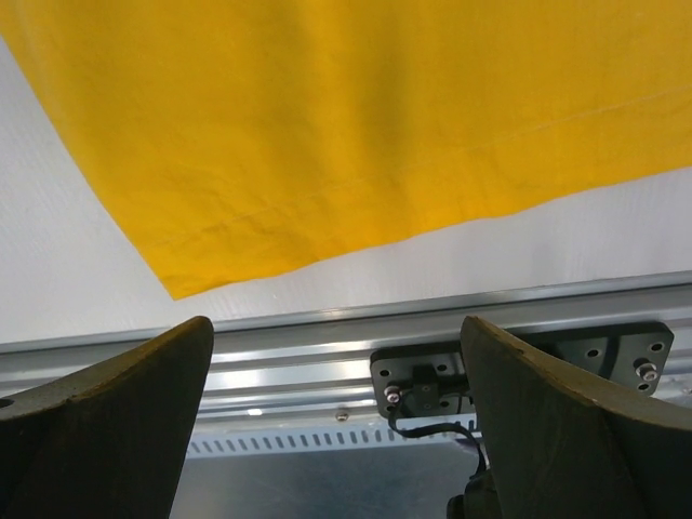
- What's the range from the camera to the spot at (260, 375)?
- 32.2 cm.
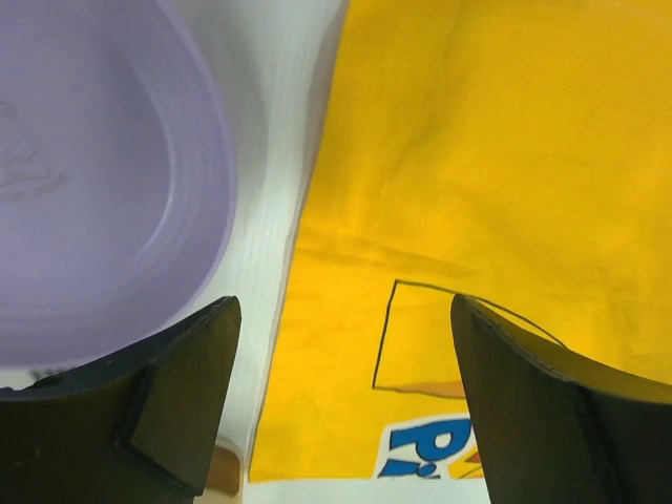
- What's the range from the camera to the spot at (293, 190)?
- 20.2 cm.
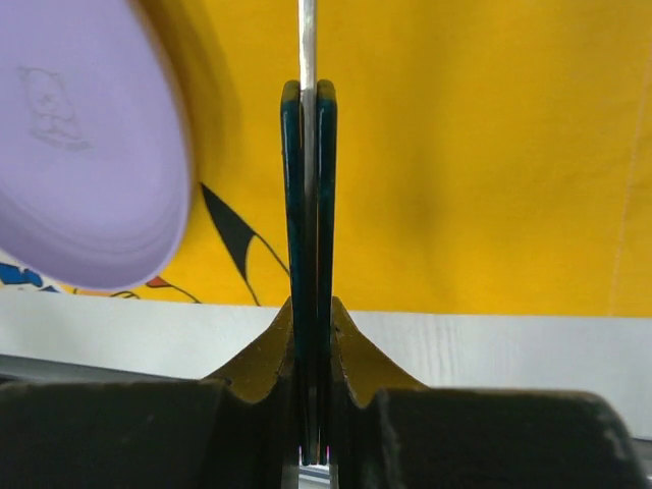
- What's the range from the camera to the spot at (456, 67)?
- 13.5 cm.
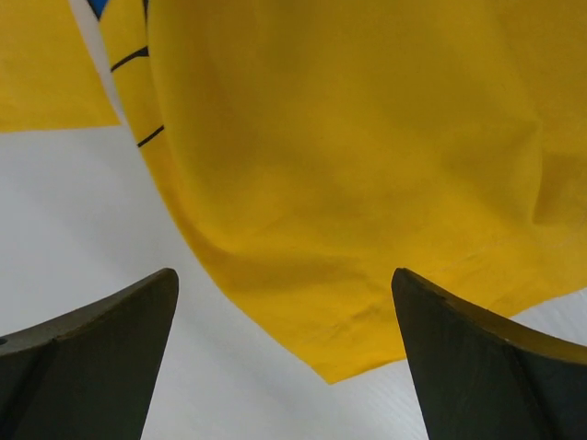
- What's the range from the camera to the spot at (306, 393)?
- 23.9 cm.
